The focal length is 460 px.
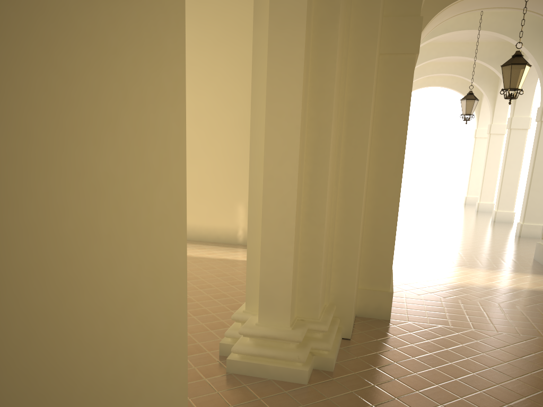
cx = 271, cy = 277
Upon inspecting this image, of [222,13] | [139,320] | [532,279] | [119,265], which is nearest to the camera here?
[119,265]

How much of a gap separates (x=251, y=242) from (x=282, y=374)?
1489 mm

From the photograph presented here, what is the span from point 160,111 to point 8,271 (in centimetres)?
27

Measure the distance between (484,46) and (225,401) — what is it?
18249 mm

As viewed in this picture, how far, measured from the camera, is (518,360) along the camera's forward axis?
5.57 m

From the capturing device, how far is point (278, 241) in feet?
15.5

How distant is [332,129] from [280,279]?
63.7 inches

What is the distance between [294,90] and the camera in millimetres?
4348

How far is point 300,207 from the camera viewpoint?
487 centimetres

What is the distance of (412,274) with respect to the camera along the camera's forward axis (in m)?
9.54

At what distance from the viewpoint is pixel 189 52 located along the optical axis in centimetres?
1100

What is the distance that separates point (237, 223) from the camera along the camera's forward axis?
11.7 m

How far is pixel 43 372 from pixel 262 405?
4106 millimetres

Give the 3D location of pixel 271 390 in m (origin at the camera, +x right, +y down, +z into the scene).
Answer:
(0.00, 1.12, 4.62)

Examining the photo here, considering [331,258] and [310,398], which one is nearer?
[310,398]

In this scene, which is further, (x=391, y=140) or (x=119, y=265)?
(x=391, y=140)

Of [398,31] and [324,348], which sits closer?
[324,348]

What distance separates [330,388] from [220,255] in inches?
247

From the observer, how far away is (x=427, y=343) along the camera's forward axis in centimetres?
597

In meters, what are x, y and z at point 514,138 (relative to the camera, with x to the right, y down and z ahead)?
(9.28, -5.32, 17.76)

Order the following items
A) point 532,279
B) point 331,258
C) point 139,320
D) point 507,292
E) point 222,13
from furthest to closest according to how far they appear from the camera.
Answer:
point 222,13 → point 532,279 → point 507,292 → point 331,258 → point 139,320

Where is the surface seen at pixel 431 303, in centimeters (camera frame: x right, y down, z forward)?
(264, 43, 765)

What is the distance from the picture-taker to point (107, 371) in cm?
47
